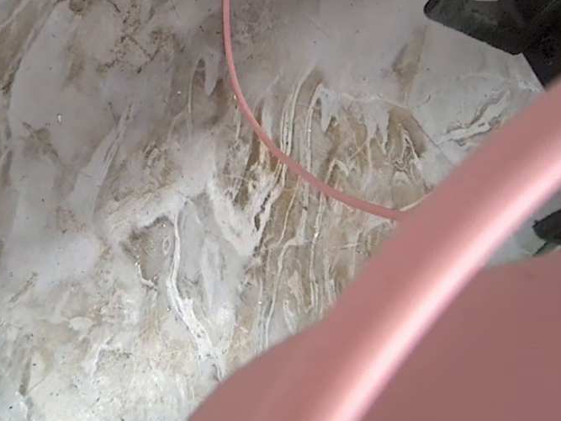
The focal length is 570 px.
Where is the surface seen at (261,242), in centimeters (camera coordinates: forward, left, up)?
(37.0, 1.5, -1.9)

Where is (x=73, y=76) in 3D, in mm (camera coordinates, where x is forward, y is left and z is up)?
(291, 114, 68)

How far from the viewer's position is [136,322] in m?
0.314

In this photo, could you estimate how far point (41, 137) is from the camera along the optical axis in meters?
0.280

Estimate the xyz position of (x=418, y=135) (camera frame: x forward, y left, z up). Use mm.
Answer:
(465, -99, 54)

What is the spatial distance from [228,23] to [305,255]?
0.495ft

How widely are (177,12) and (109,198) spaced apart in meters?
0.115

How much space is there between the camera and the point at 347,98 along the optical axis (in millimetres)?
419

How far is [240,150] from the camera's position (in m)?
0.361

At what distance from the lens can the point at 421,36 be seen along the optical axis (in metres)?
0.470

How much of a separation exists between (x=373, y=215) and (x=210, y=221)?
0.451 ft

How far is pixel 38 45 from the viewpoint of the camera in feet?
0.915

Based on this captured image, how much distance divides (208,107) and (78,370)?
16.2 cm

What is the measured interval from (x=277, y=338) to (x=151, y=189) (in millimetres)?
125

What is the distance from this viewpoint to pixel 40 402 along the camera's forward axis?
279 millimetres

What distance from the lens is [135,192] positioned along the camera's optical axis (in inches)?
12.39

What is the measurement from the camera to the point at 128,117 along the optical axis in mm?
312

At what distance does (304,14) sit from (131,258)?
7.85 inches
